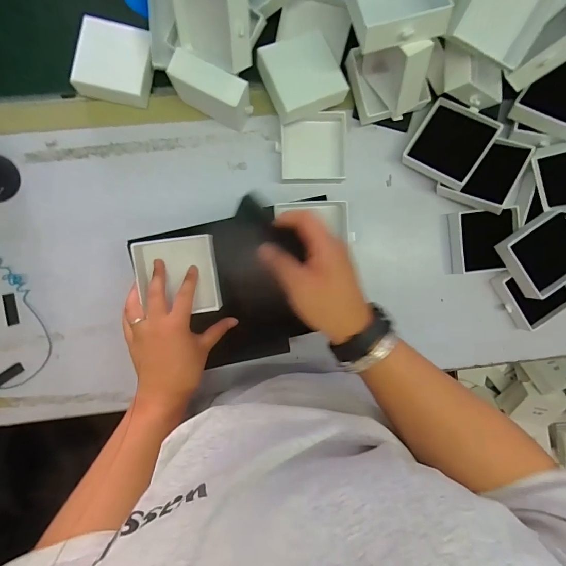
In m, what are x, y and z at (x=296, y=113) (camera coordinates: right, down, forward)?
(0.016, -0.212, 0.448)

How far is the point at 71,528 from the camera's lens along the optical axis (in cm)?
31.6

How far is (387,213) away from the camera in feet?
1.748

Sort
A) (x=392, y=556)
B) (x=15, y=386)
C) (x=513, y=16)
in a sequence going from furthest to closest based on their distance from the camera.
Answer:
1. (x=15, y=386)
2. (x=513, y=16)
3. (x=392, y=556)

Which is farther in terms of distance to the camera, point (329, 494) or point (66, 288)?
point (66, 288)

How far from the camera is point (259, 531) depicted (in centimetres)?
18.7

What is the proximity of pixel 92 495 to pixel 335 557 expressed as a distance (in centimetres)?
26.2

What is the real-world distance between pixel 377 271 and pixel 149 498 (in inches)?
16.51

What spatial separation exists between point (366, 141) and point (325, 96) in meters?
0.093

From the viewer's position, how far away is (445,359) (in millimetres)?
553

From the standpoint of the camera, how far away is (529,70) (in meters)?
0.434

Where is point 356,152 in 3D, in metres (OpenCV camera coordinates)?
(0.104, -0.186, 0.507)

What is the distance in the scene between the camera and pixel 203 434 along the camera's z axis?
27.7 centimetres

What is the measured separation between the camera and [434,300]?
543 mm

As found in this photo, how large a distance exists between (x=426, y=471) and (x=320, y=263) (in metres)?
0.163

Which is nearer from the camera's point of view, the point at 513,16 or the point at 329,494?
the point at 329,494

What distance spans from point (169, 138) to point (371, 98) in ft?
0.918

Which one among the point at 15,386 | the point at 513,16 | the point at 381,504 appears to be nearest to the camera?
the point at 381,504

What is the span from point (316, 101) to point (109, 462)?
18.22 inches

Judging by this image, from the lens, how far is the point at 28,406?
1.665 feet

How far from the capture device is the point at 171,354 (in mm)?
378

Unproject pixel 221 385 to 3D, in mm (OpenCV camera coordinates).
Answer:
(-87, 144, 504)

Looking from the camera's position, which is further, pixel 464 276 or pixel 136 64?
pixel 464 276
